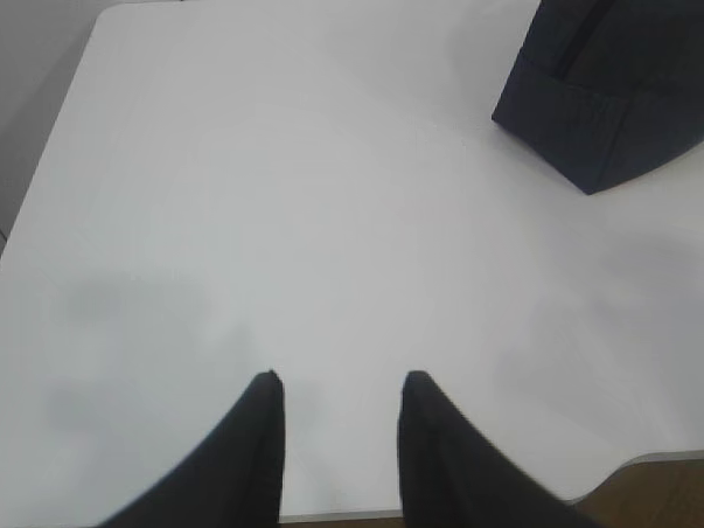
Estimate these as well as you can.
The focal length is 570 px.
the fabric at column 604, row 92 fingertip range:
40.2cm.
